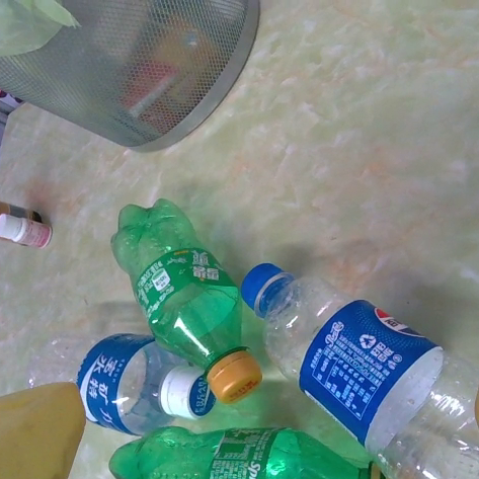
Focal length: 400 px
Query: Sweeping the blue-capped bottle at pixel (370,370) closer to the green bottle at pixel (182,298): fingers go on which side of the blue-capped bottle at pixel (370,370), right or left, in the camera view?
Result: right
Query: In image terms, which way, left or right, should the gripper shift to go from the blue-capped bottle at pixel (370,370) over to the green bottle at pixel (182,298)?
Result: left
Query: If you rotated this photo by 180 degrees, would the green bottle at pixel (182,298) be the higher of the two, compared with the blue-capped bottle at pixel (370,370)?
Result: no
